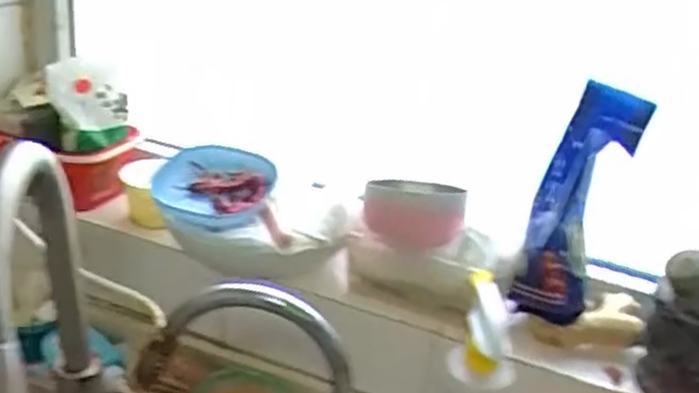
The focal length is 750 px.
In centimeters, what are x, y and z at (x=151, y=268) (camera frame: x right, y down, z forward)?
(-24.4, 8.9, 92.9)

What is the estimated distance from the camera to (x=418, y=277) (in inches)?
31.34

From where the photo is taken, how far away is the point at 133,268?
939 mm

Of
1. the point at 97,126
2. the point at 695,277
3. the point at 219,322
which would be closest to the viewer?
the point at 695,277

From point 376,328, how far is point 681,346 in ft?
0.99

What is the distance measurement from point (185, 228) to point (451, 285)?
0.31 m

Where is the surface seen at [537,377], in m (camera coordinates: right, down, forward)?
(0.191, 0.183, 0.763)

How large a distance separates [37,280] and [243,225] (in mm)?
340

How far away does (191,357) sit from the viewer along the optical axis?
871mm

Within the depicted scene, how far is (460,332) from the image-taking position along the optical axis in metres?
0.77

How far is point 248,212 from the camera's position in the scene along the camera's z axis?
0.84 meters

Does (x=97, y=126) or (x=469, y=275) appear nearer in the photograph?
(x=469, y=275)

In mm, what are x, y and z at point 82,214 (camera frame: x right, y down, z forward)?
(-333, 23, 939)

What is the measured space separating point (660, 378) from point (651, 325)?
5.4cm

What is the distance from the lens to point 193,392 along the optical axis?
0.84m

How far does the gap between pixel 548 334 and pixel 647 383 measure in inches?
4.19

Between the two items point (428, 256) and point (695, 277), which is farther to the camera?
point (428, 256)

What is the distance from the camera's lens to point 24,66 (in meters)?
1.08

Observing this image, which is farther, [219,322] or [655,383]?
[219,322]

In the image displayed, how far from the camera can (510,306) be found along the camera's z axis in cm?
83.1

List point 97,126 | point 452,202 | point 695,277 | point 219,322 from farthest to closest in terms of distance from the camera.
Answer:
1. point 97,126
2. point 219,322
3. point 452,202
4. point 695,277

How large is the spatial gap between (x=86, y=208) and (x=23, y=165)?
36.3 cm

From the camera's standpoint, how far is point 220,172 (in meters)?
0.89
